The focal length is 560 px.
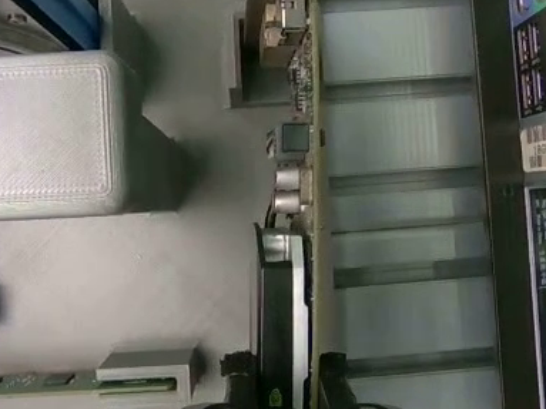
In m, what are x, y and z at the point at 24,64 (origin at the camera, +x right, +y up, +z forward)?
(-0.043, 0.024, 0.096)

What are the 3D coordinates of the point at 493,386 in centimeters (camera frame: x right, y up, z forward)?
(9.7, -8.0, 24.6)

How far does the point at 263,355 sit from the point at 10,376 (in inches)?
5.50

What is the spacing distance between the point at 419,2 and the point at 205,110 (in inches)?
4.12

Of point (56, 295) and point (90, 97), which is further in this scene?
point (56, 295)

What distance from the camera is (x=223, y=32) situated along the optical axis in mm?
239

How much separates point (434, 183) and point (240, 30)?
108 mm

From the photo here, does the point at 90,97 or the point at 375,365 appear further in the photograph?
the point at 375,365

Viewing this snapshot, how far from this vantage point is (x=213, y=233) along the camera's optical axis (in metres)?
0.239

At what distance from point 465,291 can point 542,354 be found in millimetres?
39

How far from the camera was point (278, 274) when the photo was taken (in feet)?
0.478

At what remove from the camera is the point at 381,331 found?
0.246m

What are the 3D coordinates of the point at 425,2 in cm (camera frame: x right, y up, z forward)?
(6.6, 8.8, 24.4)

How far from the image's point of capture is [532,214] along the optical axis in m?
0.230

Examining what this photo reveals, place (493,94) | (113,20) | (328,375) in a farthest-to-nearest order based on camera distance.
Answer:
(493,94) → (113,20) → (328,375)

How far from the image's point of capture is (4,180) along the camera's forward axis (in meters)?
0.096

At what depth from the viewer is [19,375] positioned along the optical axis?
23.1cm

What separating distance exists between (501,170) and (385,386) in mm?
105

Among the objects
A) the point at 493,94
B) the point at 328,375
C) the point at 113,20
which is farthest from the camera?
the point at 493,94

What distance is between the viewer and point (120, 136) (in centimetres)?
9.7

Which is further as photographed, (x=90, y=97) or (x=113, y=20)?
(x=113, y=20)

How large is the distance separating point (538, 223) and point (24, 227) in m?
0.213

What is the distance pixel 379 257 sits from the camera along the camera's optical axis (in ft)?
0.807
